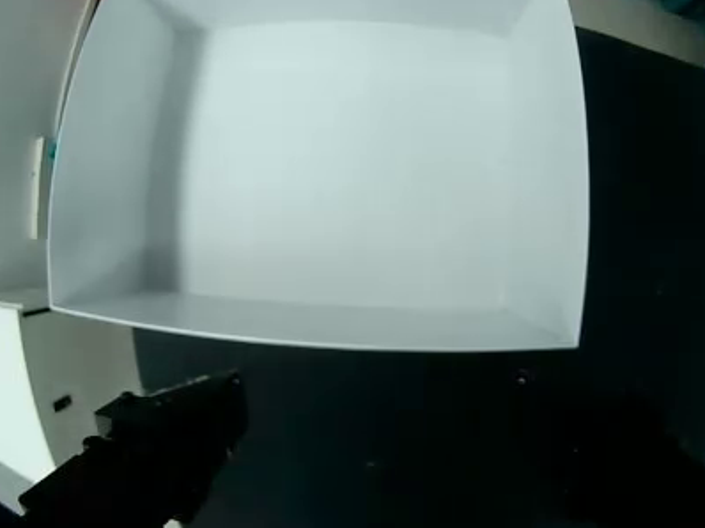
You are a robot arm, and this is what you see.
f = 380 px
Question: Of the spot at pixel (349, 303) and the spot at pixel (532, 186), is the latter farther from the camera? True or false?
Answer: False

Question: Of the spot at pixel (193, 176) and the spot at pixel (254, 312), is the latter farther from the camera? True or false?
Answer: False

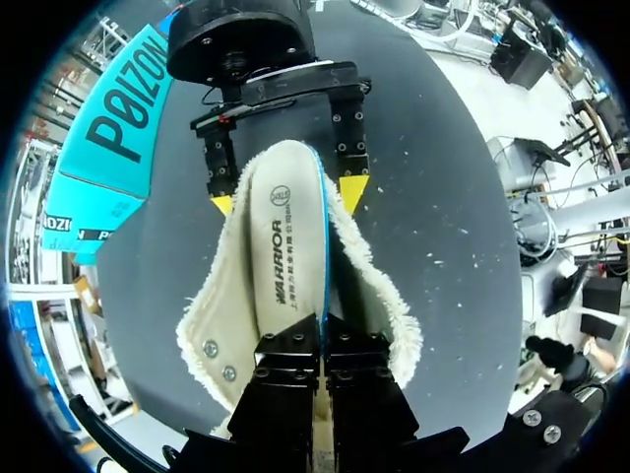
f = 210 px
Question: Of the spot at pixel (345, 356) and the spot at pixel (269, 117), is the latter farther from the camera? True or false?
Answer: True

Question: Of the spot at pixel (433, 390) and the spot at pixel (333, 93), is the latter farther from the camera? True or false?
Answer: False

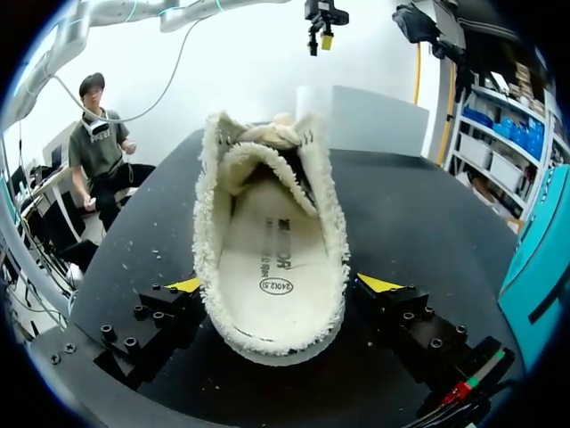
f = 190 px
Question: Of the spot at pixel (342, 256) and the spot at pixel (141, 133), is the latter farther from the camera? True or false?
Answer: True

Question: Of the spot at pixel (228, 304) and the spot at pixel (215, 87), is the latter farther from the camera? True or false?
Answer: True

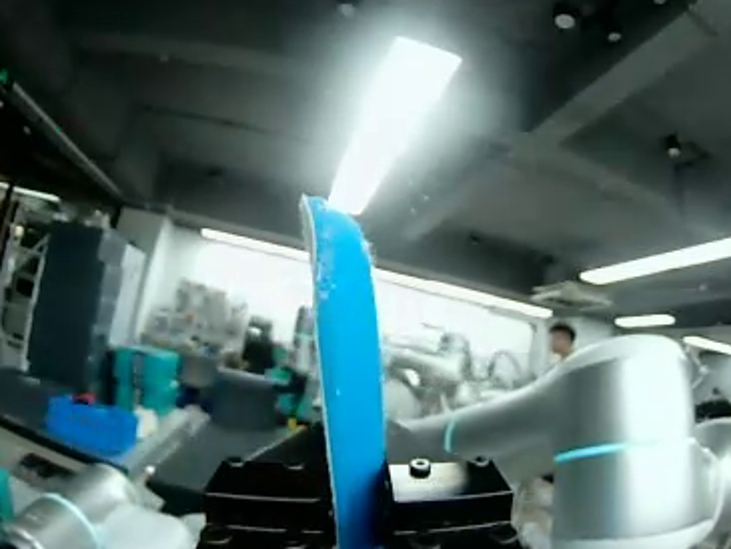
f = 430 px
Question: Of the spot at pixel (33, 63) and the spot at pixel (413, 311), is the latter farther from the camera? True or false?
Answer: True

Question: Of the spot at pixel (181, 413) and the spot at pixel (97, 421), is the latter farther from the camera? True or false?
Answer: False

